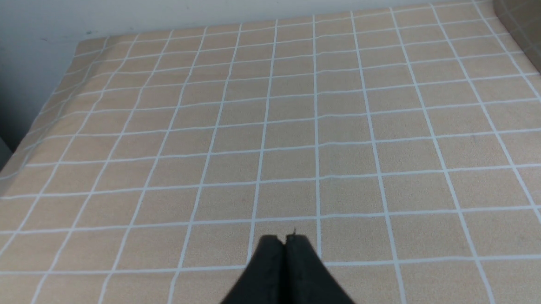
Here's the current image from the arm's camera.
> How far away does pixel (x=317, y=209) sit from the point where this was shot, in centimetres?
28 centimetres
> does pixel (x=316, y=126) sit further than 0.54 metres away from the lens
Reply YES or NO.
NO
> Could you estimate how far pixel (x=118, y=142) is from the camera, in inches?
14 inches
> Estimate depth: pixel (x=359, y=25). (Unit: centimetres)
47 centimetres
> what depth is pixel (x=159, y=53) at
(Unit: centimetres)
48 centimetres
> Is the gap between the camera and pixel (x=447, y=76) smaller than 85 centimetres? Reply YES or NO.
YES
